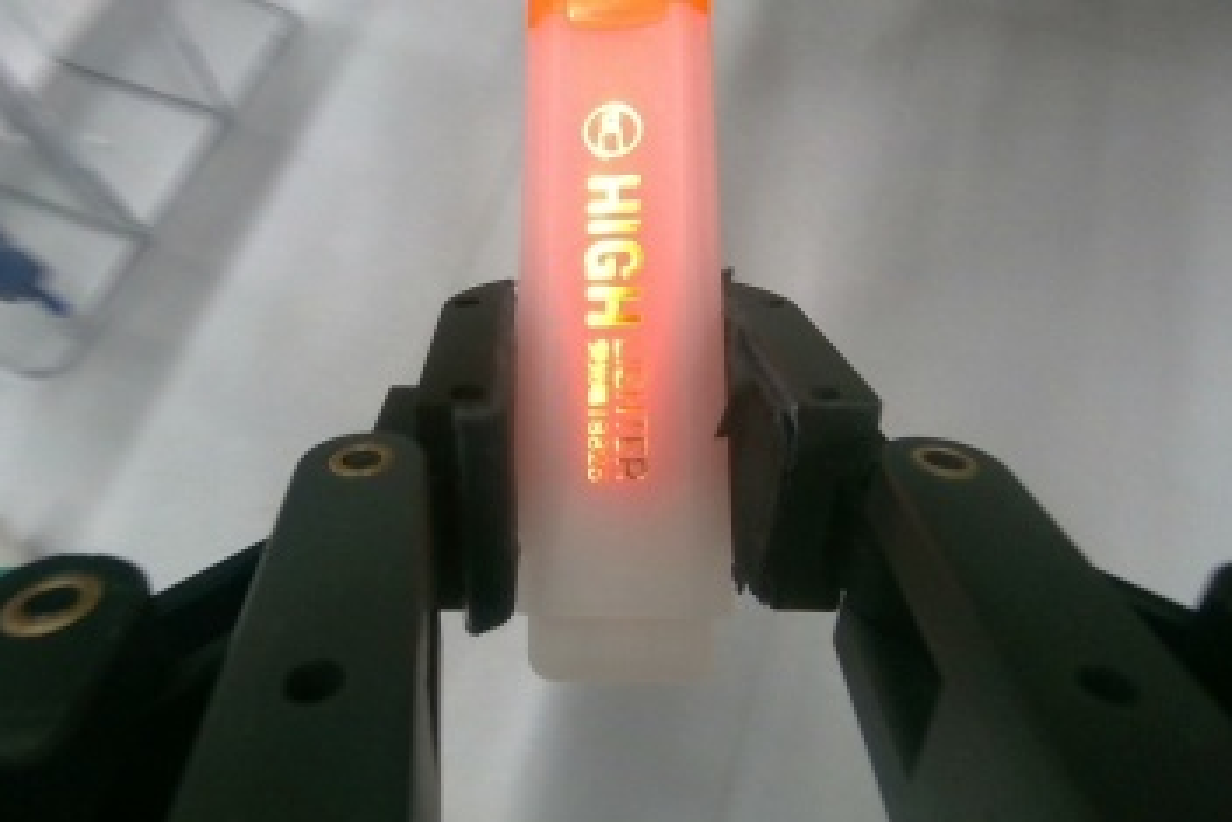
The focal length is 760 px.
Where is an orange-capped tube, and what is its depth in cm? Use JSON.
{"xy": [624, 505], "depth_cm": 8.1}
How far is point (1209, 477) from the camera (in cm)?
16.5
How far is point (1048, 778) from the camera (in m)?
0.047
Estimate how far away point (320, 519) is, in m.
0.068
